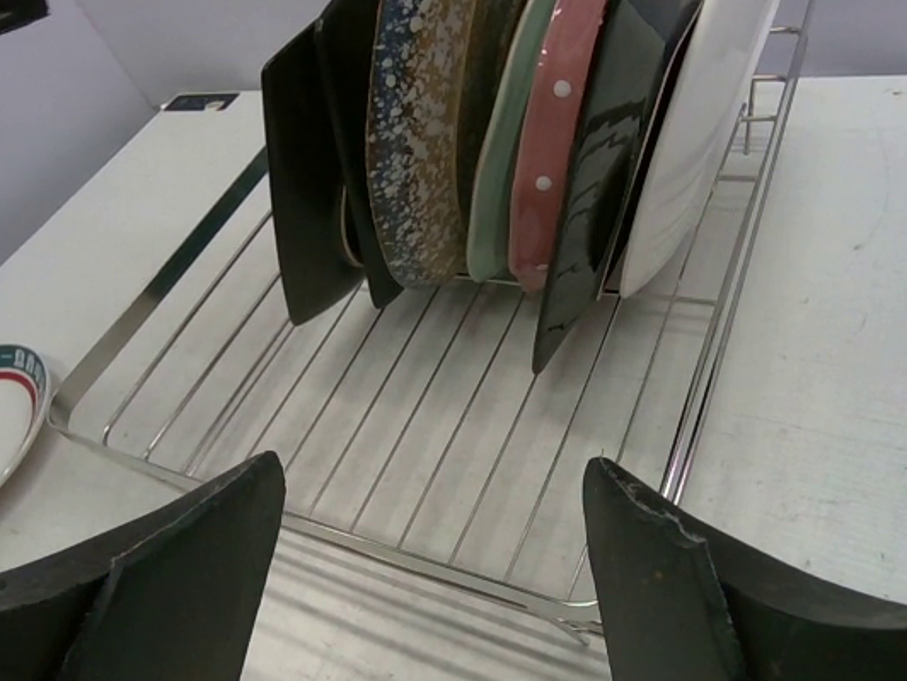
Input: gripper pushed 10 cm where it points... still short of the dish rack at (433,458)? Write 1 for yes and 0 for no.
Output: 1
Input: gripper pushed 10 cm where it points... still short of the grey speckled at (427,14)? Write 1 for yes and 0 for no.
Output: 1
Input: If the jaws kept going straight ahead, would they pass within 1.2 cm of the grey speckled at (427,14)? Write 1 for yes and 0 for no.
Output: 0
